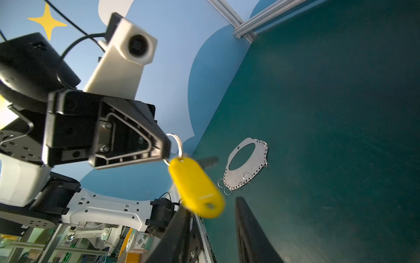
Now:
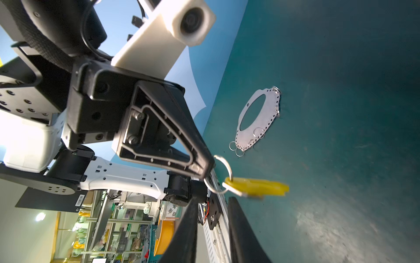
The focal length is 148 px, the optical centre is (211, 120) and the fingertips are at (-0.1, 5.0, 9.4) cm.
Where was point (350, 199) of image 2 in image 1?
[317, 248]
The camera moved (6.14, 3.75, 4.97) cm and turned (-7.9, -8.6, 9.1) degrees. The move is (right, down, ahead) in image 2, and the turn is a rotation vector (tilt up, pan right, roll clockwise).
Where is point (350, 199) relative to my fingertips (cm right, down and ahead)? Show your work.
Match in image 1: (317, 248)
Lens distortion: small, but non-square pixels can throw off triangulation
Depth by eye: about 16.2 cm
Right of the camera: about 15.2 cm
Down from the camera: about 8.2 cm
Offset = (right, down, depth) - fingertips = (15.2, 8.2, 16.2) - (-0.1, 5.0, 9.4) = (15.3, 3.2, 6.8) cm
Between the fingers? no
